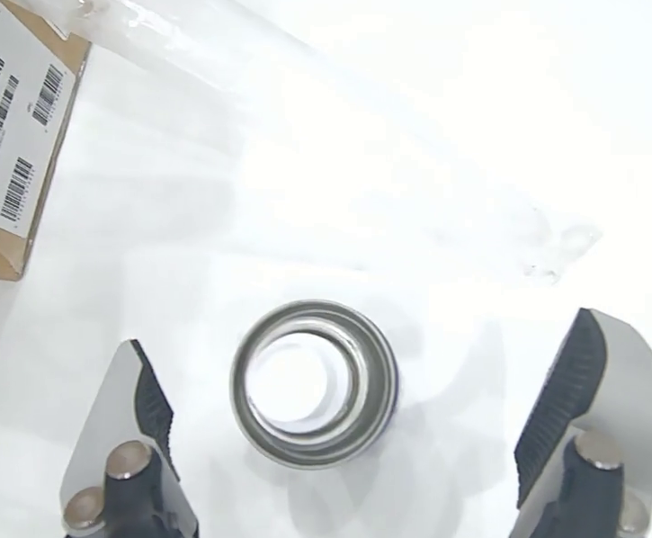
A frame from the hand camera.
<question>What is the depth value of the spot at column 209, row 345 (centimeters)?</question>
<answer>Roughly 21.9 cm.</answer>
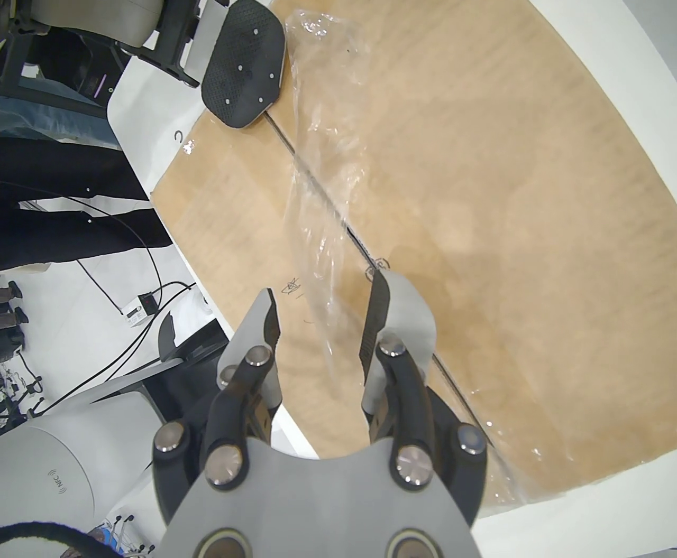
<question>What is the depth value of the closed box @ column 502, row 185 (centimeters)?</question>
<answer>Roughly 10.9 cm.</answer>
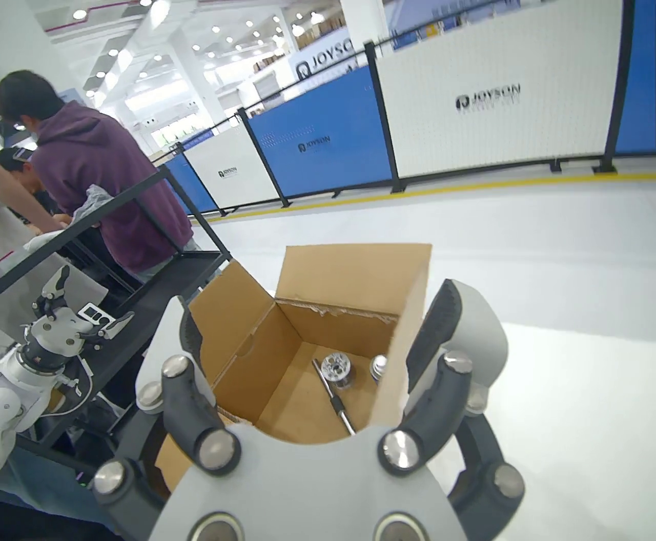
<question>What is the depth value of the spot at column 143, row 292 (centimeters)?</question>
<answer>Roughly 88.0 cm.</answer>
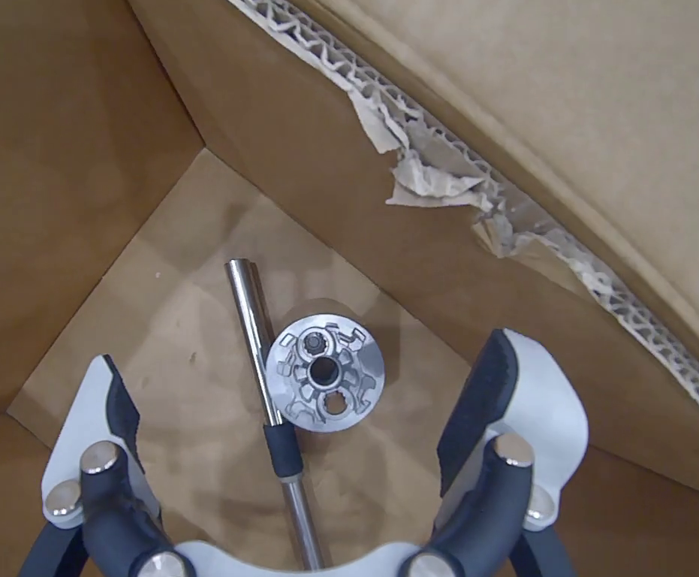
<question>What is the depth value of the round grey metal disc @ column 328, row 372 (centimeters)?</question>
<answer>Roughly 18.6 cm.</answer>
